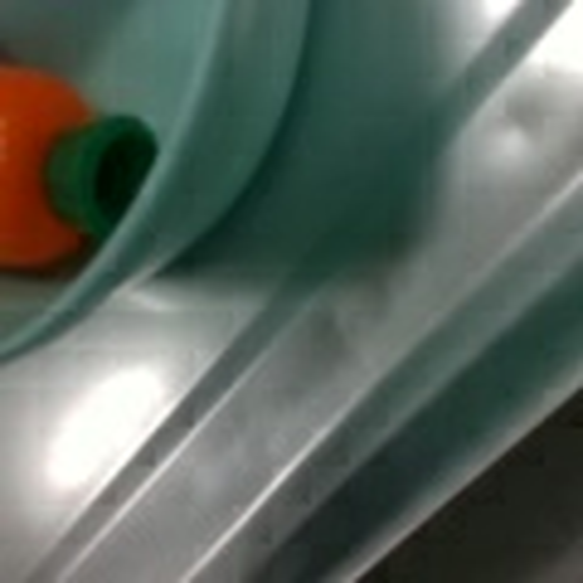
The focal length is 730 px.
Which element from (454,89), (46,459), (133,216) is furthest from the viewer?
(46,459)

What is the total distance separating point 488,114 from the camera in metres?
0.109

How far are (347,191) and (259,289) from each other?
2.4 cm

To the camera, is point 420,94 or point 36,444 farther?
point 36,444

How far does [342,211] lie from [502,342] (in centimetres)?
3.4

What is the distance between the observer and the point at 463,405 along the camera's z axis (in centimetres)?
11.2

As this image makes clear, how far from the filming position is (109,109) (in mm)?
135

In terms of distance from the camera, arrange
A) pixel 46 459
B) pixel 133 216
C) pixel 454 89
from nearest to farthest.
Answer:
pixel 133 216, pixel 454 89, pixel 46 459

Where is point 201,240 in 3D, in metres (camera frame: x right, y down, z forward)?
(-0.020, -0.014, 0.134)

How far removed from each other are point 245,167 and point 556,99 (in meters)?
0.046

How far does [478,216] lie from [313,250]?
0.095ft

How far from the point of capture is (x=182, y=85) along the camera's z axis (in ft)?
0.414

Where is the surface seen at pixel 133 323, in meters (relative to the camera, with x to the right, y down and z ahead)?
(-0.035, 0.002, 0.145)

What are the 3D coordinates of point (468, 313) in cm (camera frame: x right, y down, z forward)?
(2.4, 0.0, 11.2)

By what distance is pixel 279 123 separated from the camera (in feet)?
0.392

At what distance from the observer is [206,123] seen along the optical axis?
0.267 ft

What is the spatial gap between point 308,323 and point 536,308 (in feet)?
0.128

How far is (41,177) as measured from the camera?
11.6cm

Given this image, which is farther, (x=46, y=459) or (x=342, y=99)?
(x=46, y=459)

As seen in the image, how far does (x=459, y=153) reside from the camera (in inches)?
4.39

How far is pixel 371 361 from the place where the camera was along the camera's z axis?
121 mm

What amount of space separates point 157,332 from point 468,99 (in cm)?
7.2

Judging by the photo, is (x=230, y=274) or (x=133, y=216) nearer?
(x=133, y=216)
